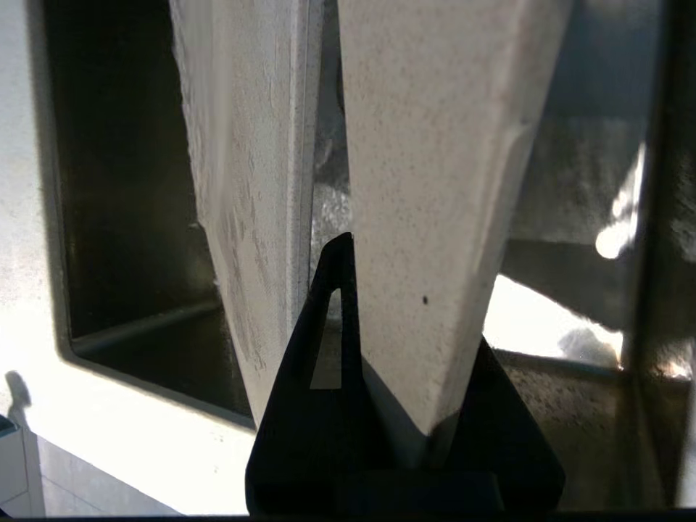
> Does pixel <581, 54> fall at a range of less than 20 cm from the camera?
No.
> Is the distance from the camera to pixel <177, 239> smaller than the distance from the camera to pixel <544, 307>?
No.
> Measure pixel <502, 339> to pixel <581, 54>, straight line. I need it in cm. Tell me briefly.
approx 25.1 cm
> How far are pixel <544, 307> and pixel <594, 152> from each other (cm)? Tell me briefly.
13.5 cm
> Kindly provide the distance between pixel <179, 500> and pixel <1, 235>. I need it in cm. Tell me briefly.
Best guess: 34.0 cm.
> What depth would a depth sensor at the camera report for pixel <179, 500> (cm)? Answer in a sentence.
I'd say 37.6 cm.
